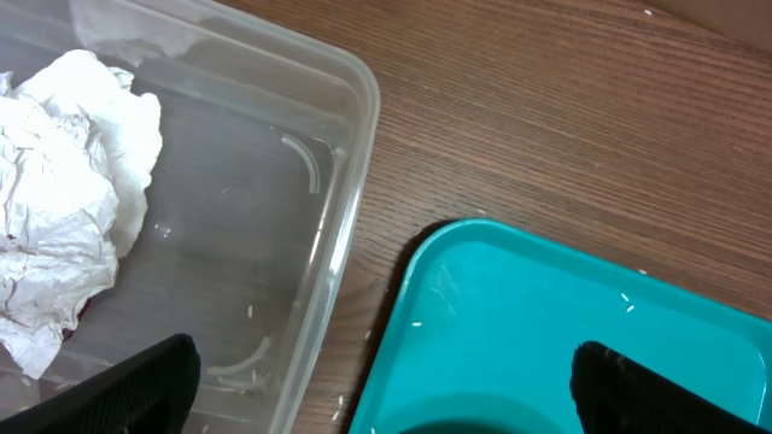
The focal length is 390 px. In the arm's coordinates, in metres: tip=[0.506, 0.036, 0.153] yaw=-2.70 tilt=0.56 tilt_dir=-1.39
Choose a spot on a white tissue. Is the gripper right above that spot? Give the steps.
White tissue: pixel (79, 127)
Going straight down, the gripper lands at: (346, 291)
Offset right in the picture: about -0.132 m
Offset up in the picture: about 0.083 m
Picture right, in the arm's axes = (cos(yaw), sin(yaw)) = (cos(-2.70), sin(-2.70)) = (-0.904, -0.427)
Picture up, in the arm's axes = (-sin(yaw), cos(yaw)) = (0.427, -0.904)
Move = offset right * picture right + offset up * picture up = -0.132 * (-0.904, -0.427) + 0.083 * (0.427, -0.904) = (0.155, -0.019) m
Goal = tip + move = (0.506, 0.036) + (0.155, -0.019) = (0.661, 0.017) m
Distance to move = sqrt(0.155^2 + (-0.019)^2) = 0.156 m
Lined up (within 0.02 m)? 0.156 >= 0.02, so no
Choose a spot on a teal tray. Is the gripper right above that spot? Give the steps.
Teal tray: pixel (508, 297)
Going straight down, the gripper lands at: (346, 291)
Offset right in the picture: about 0.107 m
Offset up in the picture: about -0.004 m
Picture right, in the arm's axes = (cos(yaw), sin(yaw)) = (cos(-2.70), sin(-2.70)) = (-0.904, -0.427)
Picture up, in the arm's axes = (-sin(yaw), cos(yaw)) = (0.427, -0.904)
Move = offset right * picture right + offset up * picture up = 0.107 * (-0.904, -0.427) + (-0.004) * (0.427, -0.904) = (-0.098, -0.042) m
Goal = tip + move = (0.506, 0.036) + (-0.098, -0.042) = (0.408, -0.006) m
Distance to move = sqrt((-0.098)^2 + (-0.042)^2) = 0.107 m
Lined up (within 0.02 m)? 0.107 >= 0.02, so no
